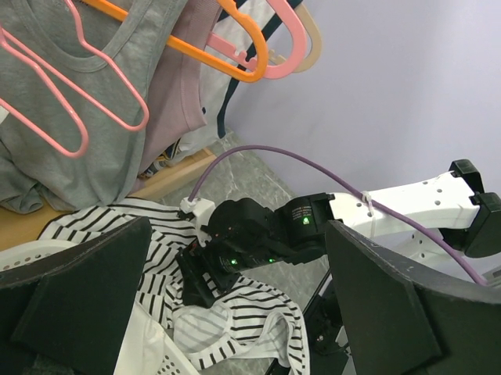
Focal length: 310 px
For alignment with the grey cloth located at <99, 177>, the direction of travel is left.
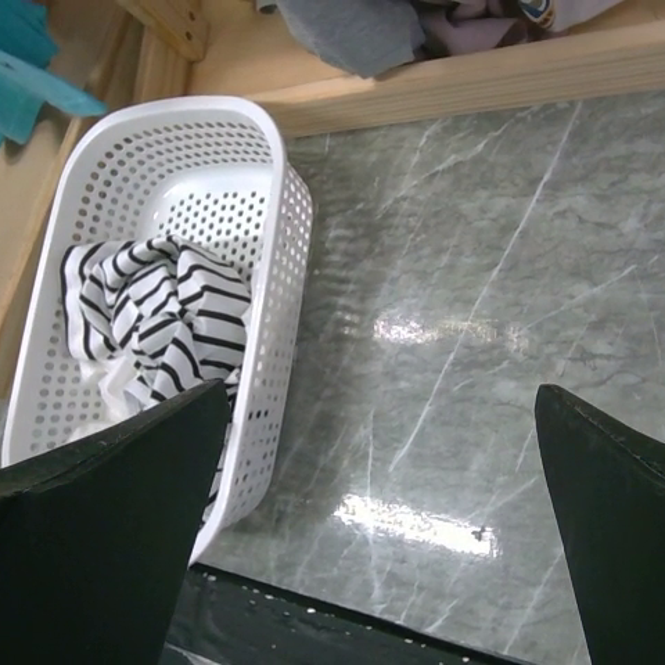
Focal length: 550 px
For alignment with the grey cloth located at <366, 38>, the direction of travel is left.
